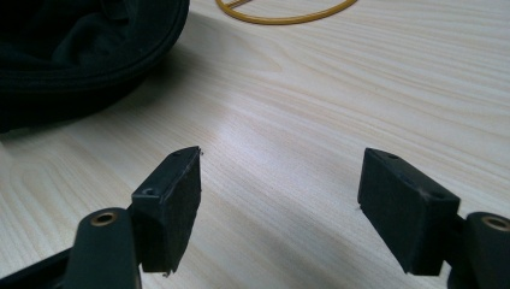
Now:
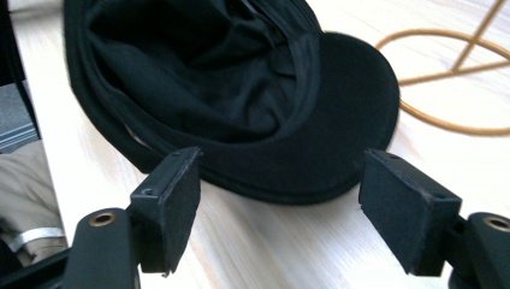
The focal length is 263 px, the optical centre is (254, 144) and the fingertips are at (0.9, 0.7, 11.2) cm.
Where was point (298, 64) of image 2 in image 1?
[129, 4]
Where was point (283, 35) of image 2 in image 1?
out of view
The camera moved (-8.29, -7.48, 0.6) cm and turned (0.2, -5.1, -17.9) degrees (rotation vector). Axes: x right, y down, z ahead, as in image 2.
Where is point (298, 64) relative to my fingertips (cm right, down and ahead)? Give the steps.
Same point in image 1: (129, 4)
Lens distortion: small
Without the rotation = (129, 4) rotated by (-0.2, 5.1, 17.9) degrees = (203, -18)
Shift in x = 203 - 298 = -95 px
Pixels from centre = 203 - 254 = -51 px
Depth = (focal length * move right - pixels from centre * move ahead) / shift = (263 * (-8.29) - (-51) * 0.6) / (-95) = (-2180.27 - (-30.6)) / (-95) = -2149.67 / (-95) = 22.6 cm
Right of the camera = (x - centre x) * depth / focal length = (298 - 254) * 22.6 / 263 = 3.8 cm
Down from the camera = (y - centre y) * depth / focal length = (64 - 144) * 22.6 / 263 = -6.9 cm
From the fingertips = (right, down, depth) - fingertips = (3.8, -6.9, 22.6) - (0.9, 0.7, 11.2) = (2.9, -7.6, 11.4) cm
Would the fingertips close on that exact spot? no
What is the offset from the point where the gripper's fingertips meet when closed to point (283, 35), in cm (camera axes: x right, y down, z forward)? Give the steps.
Same point in image 1: out of view, so can't triangulate
Depth by eye: about 24.2 cm
Right of the camera = (x - centre x) * depth / focal length = (283 - 254) * 24.2 / 263 = 2.7 cm
Down from the camera = (y - centre y) * depth / focal length = (35 - 144) * 24.2 / 263 = -10.0 cm
From the fingertips = (right, down, depth) - fingertips = (2.7, -10.0, 24.2) - (0.9, 0.7, 11.2) = (1.8, -10.7, 13.0) cm
Would the fingertips close on that exact spot? no
